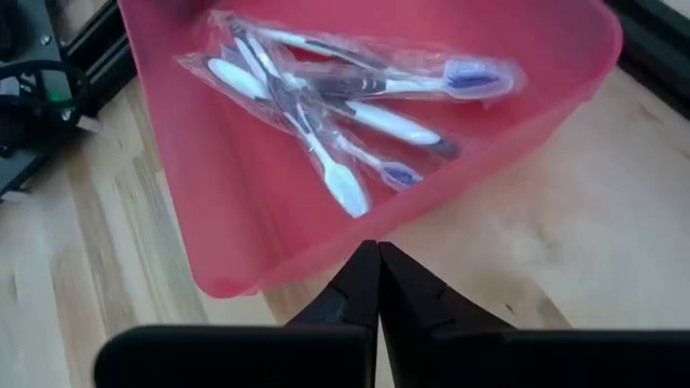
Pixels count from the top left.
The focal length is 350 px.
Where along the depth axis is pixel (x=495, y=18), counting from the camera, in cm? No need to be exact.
~20 cm
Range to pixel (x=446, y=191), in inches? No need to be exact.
~7 in
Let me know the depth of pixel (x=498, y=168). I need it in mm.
~177 mm
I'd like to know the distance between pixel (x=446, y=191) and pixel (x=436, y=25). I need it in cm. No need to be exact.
~11 cm
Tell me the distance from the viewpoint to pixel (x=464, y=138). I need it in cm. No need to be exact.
~19 cm
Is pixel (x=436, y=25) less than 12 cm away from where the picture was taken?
nope
